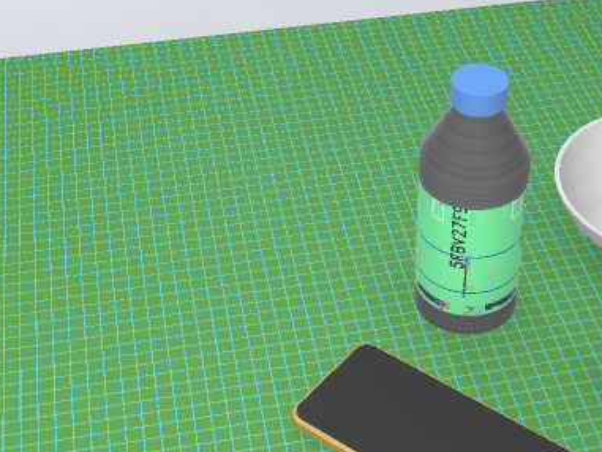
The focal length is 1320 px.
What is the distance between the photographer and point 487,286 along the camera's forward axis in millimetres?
731

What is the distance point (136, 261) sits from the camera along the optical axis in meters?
0.810

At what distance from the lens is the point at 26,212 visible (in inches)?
33.41

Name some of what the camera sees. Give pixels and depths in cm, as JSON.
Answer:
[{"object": "bottle", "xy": [471, 207], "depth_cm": 69.2}, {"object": "phone", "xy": [440, 446], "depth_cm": 68.3}]

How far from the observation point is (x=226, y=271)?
0.801 meters

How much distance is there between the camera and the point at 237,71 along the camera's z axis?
37.91 inches

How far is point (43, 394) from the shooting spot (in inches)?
28.79
